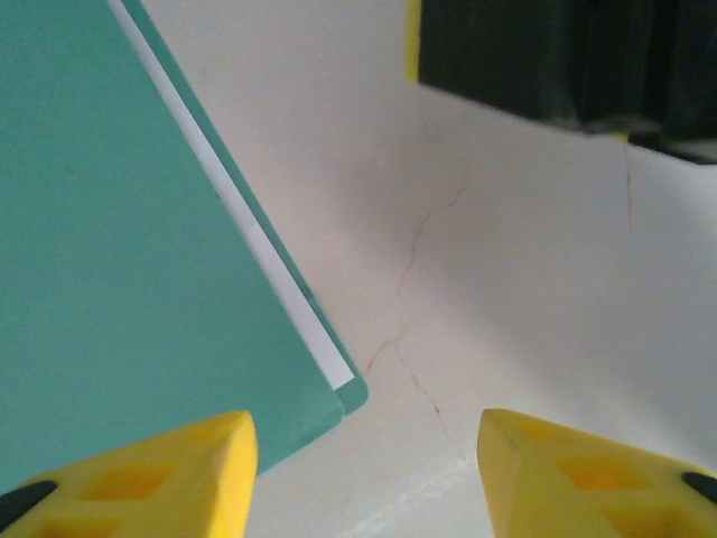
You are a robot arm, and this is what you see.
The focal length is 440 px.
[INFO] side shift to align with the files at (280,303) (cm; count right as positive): -3
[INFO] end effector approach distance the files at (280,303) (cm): 8
